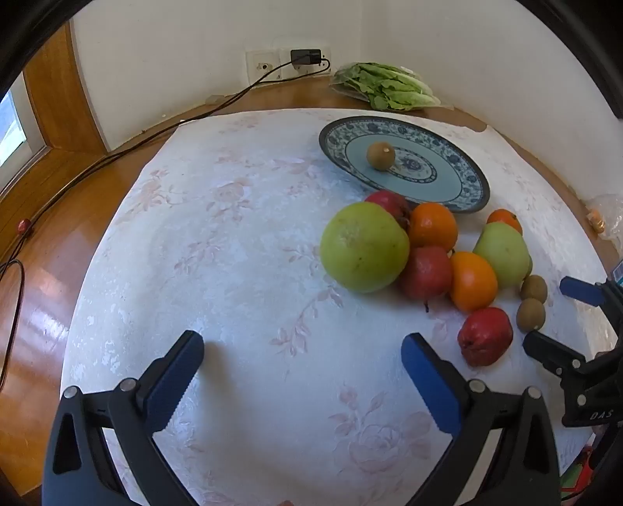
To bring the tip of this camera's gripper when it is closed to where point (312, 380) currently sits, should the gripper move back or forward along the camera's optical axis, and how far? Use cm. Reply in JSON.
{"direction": "back", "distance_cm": 2.7}

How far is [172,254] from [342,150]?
0.571 ft

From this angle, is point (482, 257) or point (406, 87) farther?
point (406, 87)

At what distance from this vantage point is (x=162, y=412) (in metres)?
0.061

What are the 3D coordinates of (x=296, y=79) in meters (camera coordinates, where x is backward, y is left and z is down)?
(-0.467, 0.017, -0.468)

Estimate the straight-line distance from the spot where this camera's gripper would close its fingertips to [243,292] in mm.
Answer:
39

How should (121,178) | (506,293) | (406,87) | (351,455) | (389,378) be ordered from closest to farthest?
(351,455) → (389,378) → (506,293) → (121,178) → (406,87)

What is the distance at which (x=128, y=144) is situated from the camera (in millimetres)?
298

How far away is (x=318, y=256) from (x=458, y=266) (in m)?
0.084

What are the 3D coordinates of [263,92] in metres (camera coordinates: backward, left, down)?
(-0.390, 0.079, -0.352)

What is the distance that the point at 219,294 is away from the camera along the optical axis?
0.426 feet

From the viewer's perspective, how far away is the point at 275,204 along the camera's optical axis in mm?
173

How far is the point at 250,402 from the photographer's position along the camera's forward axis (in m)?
0.096

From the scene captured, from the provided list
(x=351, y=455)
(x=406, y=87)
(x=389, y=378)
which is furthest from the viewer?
(x=406, y=87)

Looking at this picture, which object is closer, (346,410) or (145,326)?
(346,410)

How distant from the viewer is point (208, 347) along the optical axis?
111 millimetres

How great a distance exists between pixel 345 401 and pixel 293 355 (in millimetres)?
34

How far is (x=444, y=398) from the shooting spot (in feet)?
0.202

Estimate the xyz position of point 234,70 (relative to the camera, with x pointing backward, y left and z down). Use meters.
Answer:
(-0.367, 0.144, -0.415)

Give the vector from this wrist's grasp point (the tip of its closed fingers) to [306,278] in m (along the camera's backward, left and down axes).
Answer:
(-0.006, -0.002, -0.028)

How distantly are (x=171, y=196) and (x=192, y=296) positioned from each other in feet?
0.358

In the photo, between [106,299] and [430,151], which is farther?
[430,151]

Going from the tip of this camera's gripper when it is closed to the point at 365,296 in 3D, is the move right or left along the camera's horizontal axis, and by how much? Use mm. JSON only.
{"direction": "right", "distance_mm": 35}

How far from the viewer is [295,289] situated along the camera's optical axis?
132 millimetres

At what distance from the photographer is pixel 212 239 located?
15.3cm

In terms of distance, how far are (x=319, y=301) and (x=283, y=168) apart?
0.132 metres

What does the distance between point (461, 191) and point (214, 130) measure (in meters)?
0.303
